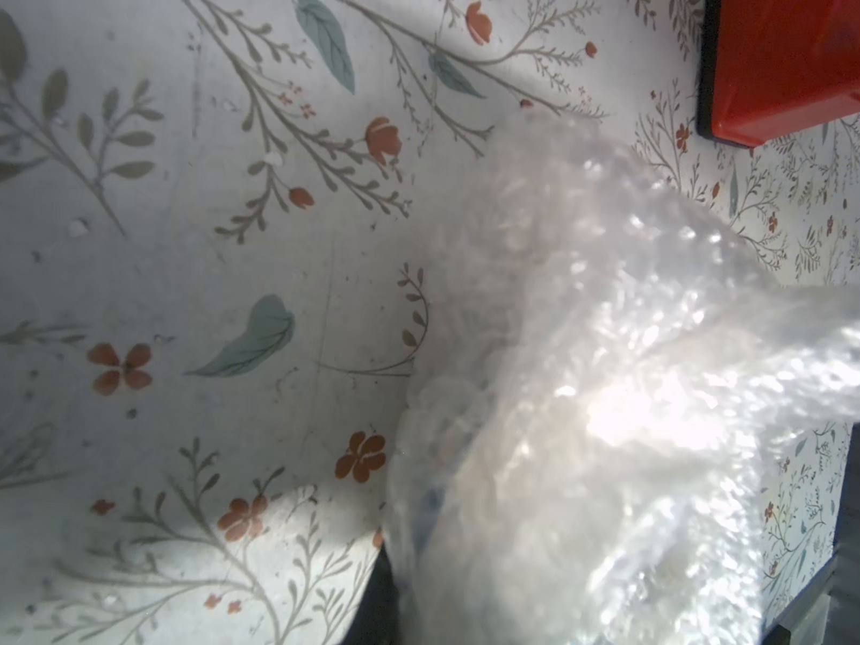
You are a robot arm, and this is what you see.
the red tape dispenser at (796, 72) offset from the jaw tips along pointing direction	13.2 cm
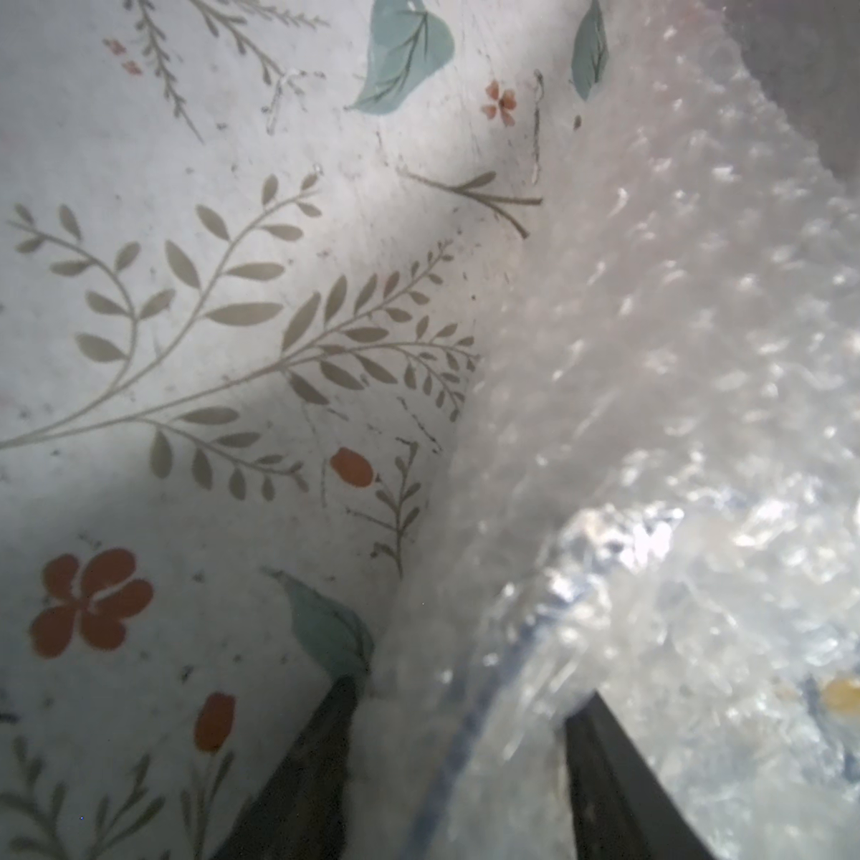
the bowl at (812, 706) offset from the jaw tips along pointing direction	0.7 cm
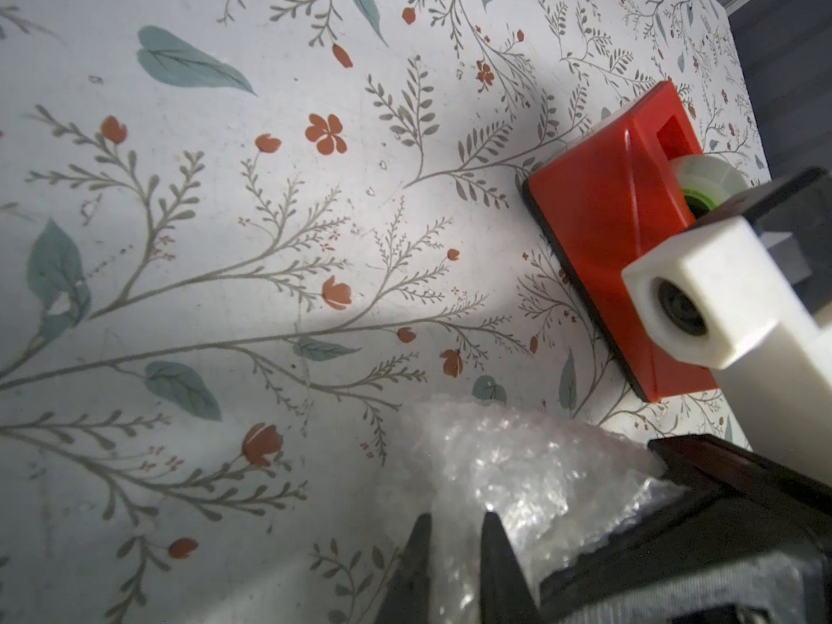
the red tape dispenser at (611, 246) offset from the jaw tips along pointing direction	12.4 cm
